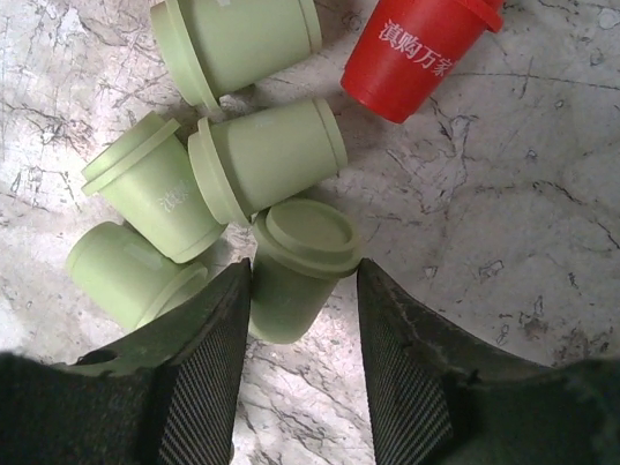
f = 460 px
1. What distance is the surface at 58,347 from the camera at?
0.190 m
2. What's the depth of the surface at 477,45 in this frame?
0.144 m
3. How far away from the viewer does the surface at 528,81 sit?
0.146 m
4. How much distance separates the camera from the surface at 479,194?
0.158 m
5. Now find how far the surface at 528,81 is from the surface at 58,347.
0.207 m
6. What's the distance from my viewpoint to the surface at 487,202?
0.159 m
7. Guess how far the surface at 470,190 is from the lens.
0.158 m
